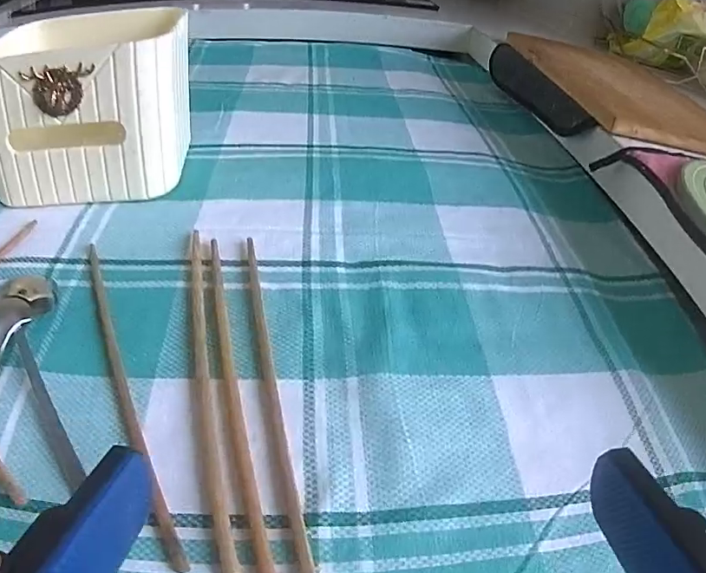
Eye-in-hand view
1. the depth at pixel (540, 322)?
About 31.9 centimetres from the camera.
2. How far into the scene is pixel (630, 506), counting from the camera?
Its depth is about 8.8 centimetres.
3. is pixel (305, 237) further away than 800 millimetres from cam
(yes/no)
No.
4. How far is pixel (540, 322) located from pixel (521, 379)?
Looks like 5.3 centimetres.
